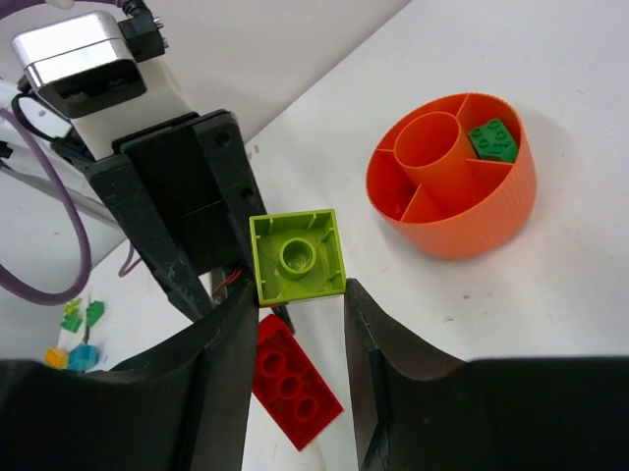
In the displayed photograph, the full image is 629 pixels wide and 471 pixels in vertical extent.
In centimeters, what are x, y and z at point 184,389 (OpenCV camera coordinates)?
(-2.1, 2.4, 6.2)

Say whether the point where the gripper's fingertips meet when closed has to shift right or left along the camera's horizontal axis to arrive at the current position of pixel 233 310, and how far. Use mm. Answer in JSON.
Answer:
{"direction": "left", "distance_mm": 18}

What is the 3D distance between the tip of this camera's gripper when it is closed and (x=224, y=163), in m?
0.094

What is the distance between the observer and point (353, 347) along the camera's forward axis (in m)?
0.104

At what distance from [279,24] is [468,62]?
32.8 centimetres

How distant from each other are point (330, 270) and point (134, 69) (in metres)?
0.129

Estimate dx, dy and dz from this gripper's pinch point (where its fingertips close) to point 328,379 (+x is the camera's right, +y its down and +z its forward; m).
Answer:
(0.019, 0.137, 0.279)

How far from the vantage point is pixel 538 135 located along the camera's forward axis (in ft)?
1.353

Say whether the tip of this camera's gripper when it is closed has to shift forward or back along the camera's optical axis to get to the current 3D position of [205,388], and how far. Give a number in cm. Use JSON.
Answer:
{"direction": "back", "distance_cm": 7.6}

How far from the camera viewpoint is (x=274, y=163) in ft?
2.278

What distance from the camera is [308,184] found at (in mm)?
609

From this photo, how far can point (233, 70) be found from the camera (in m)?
0.695

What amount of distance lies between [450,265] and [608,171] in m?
0.166

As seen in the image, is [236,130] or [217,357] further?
[236,130]

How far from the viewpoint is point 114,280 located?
87.2cm

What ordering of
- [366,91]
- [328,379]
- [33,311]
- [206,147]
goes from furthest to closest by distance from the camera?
[33,311] → [366,91] → [328,379] → [206,147]

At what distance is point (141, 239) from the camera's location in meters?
0.200

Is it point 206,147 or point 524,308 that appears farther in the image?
point 524,308

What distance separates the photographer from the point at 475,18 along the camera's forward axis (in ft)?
1.825

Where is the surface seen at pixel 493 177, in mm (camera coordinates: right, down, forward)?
(155, -53, 337)

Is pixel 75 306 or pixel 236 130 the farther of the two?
pixel 75 306

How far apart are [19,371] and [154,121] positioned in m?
0.202

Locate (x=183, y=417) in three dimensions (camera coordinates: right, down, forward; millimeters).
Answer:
(-21, 29, 62)

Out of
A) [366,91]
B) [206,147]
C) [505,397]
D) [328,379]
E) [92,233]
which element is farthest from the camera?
[92,233]

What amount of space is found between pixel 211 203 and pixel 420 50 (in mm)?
503

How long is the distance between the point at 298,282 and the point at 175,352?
6.5 cm

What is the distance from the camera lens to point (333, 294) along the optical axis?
5.47 inches
